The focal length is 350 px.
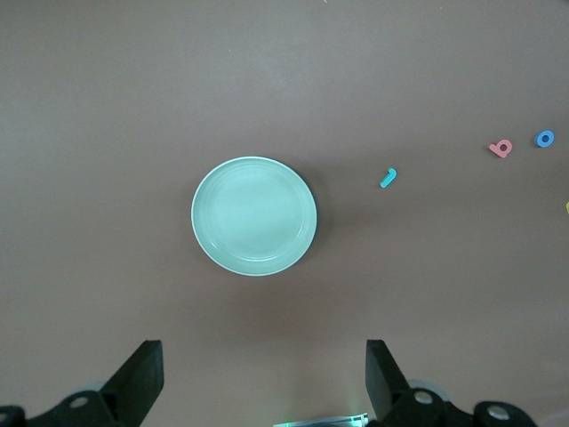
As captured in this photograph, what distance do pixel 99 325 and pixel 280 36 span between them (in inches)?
23.12

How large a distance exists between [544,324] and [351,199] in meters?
0.431

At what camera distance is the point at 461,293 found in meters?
0.604

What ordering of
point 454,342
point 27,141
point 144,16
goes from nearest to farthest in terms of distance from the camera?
point 144,16
point 27,141
point 454,342

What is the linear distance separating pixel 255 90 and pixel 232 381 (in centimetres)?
53.3

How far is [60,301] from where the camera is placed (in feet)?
2.029

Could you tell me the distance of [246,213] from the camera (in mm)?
561

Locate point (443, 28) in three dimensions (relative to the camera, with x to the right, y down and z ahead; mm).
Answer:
(221, -267, 484)

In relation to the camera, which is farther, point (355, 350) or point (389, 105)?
point (355, 350)

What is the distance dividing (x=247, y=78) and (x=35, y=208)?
1.354 feet

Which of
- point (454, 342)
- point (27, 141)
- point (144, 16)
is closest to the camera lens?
point (144, 16)

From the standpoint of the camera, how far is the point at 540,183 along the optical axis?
0.547 meters

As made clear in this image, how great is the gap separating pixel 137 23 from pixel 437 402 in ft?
1.870

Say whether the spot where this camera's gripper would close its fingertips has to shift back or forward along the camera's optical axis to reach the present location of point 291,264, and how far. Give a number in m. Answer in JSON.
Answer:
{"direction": "forward", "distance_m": 0.399}

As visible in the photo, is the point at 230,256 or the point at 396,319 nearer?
the point at 230,256

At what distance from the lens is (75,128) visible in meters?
0.530

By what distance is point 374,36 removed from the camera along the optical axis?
19.23 inches

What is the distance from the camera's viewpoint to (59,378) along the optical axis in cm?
66.8

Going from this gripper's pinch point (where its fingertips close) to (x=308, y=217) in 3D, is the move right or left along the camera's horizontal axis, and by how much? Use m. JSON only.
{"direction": "right", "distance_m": 0.043}

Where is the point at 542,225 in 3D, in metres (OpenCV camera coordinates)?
(0.424, 0.014, 0.566)

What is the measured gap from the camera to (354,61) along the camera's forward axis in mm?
498

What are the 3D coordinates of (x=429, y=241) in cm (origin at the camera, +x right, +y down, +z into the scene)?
(24.0, 4.1, 57.7)

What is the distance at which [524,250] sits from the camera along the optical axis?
580 mm

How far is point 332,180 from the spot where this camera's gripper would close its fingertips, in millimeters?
412

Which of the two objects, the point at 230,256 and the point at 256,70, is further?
the point at 230,256

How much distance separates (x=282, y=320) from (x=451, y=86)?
0.472 m

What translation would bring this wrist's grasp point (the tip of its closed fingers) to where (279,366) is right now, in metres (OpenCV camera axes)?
(-0.004, 0.221, 0.489)
